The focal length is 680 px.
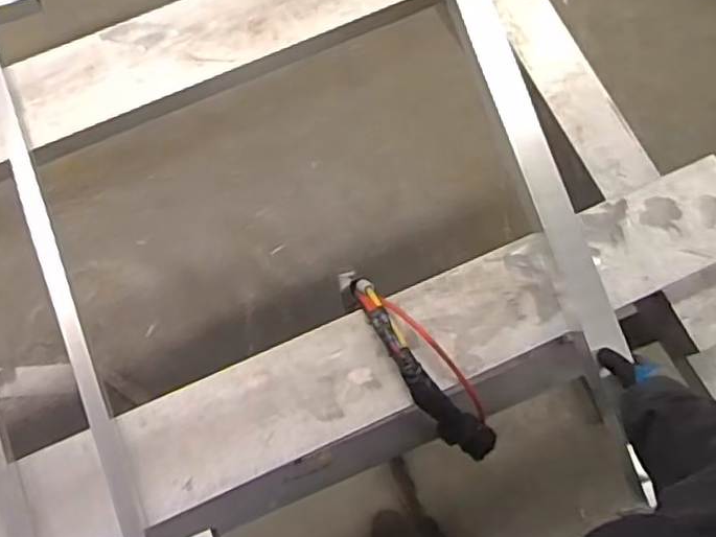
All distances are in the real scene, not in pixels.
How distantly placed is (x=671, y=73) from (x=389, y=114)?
94.5 centimetres

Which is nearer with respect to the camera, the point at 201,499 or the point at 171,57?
the point at 201,499

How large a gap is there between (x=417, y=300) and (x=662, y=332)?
0.432 metres

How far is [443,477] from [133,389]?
759 mm

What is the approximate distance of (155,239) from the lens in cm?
166.7

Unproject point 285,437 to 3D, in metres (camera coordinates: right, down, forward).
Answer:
(-0.096, 0.226, 0.908)

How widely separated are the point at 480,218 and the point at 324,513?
2.619ft

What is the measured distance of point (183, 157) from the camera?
1956mm

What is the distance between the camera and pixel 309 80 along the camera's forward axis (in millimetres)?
2021

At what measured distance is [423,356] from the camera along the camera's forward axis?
0.933 m

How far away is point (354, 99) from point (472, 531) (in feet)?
4.047

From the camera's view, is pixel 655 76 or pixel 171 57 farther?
pixel 655 76

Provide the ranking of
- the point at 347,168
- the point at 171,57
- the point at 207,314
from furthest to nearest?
the point at 347,168
the point at 207,314
the point at 171,57

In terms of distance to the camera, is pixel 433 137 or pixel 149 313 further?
pixel 433 137

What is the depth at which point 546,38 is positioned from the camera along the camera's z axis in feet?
3.712

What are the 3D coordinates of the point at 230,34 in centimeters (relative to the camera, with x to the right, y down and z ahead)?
(-19.7, -36.2, 105.1)

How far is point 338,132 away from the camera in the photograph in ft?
6.725

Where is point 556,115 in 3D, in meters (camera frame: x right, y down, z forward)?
(0.318, -0.245, 1.073)

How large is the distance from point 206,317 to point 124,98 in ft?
2.473

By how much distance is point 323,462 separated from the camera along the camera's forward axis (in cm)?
112.1

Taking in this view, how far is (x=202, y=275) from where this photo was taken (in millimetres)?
1677

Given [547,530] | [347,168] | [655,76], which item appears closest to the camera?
[547,530]

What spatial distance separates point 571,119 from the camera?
1.070 meters
